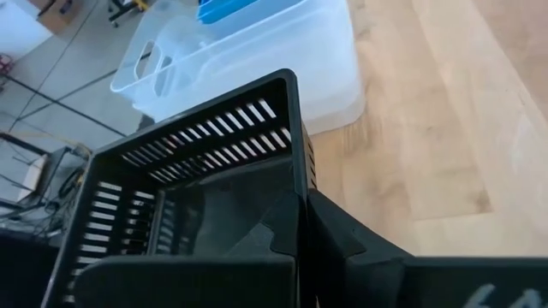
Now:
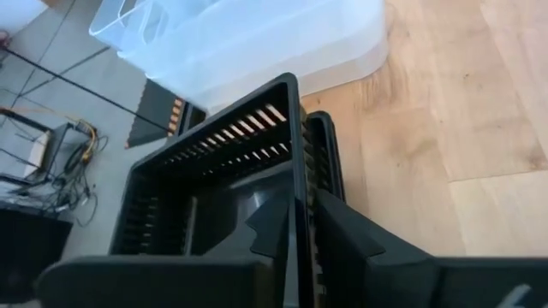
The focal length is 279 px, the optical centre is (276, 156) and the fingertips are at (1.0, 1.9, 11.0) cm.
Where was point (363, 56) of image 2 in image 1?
[344, 109]
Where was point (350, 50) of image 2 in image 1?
[336, 104]
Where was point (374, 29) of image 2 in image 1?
[355, 84]
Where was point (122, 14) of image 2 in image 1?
[141, 77]
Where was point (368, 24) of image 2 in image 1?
[350, 81]
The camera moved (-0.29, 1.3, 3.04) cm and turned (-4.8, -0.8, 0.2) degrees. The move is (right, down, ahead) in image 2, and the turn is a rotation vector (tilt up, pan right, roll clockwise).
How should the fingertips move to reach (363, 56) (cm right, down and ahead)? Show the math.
Match in image 1: (344, 109)
Lens distortion: small
Without the rotation = (344, 109) rotated by (4.8, 0.8, -0.2) degrees = (349, 84)
Shift in y = 84 − 56 = 28 px
Pixels from centre = 84 − 156 = -72 px
Depth = (focal length × move down − pixels from centre × move ahead) / shift = (279 × 1.3 − (-72) × 3.04) / 28 = (362.7 − (-218.88)) / 28 = 581.58 / 28 = 20.8 cm
Right of the camera = (x − centre x) × depth / focal length = (363 − 276) × 20.8 / 279 = 6.5 cm
Down from the camera = (y − centre y) × depth / focal length = (56 − 156) × 20.8 / 279 = -7.5 cm
Offset = (right, down, depth) − fingertips = (6.5, -7.5, 20.8) − (1.0, 1.9, 11.0) = (5.5, -9.4, 9.8) cm
Would closing now pinch that exact spot? no
